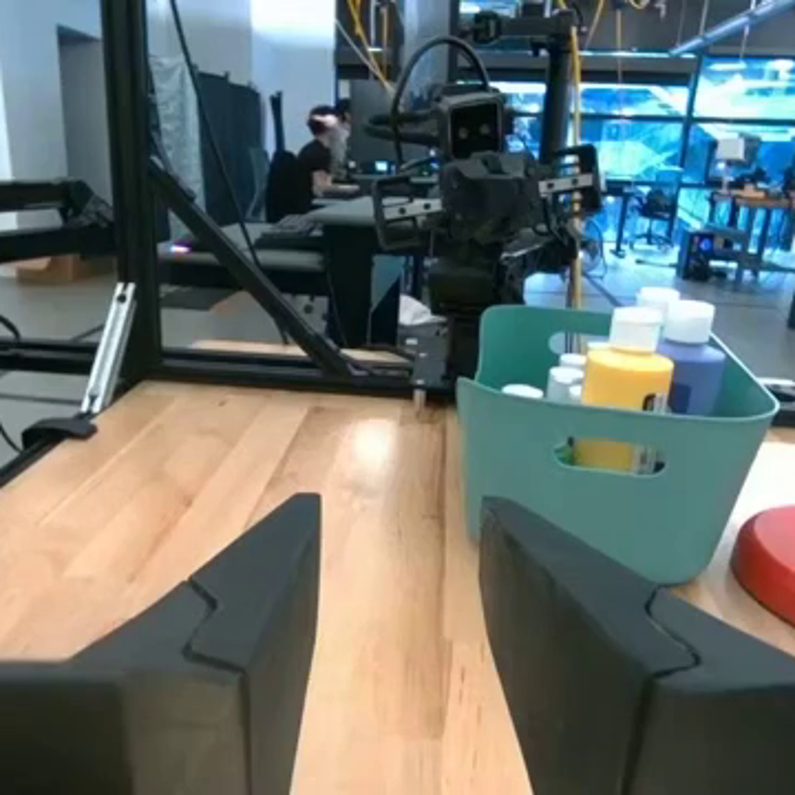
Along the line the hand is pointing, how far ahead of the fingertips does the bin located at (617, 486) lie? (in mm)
Roughly 268 mm.
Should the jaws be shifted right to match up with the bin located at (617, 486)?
Yes.
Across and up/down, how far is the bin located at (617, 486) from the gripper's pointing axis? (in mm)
144 mm right, then 133 mm down.
